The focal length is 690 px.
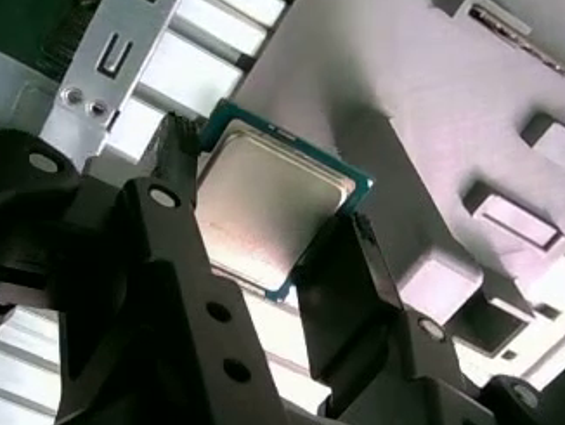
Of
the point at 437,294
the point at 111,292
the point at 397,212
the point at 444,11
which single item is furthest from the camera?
the point at 444,11

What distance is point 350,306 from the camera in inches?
5.28

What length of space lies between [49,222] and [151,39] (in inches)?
3.24

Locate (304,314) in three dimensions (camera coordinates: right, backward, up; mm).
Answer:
(4, -149, -22)

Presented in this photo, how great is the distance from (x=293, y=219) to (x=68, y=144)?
0.240 feet

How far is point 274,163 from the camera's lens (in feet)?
0.46

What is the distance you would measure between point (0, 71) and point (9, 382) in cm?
31.9

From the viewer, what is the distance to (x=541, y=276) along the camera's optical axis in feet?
1.43

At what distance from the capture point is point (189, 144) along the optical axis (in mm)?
138

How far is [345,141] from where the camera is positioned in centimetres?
37.1

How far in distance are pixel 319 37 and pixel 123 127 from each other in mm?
112

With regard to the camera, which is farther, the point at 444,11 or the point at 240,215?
the point at 444,11

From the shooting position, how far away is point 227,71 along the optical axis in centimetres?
35.4

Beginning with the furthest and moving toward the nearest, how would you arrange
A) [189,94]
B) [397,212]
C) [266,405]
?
[189,94] > [397,212] > [266,405]

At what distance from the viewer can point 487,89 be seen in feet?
1.20

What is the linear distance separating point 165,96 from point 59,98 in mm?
184

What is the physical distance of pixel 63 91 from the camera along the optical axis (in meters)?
0.17

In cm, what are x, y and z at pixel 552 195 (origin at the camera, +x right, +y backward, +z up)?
(15.0, -40.2, 0.9)

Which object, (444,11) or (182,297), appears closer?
(182,297)

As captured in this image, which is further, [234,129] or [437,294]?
[437,294]

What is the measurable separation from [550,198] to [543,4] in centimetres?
11.0

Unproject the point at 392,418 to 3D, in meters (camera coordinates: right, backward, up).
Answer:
(0.016, -0.104, -0.031)

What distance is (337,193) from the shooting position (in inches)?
5.74
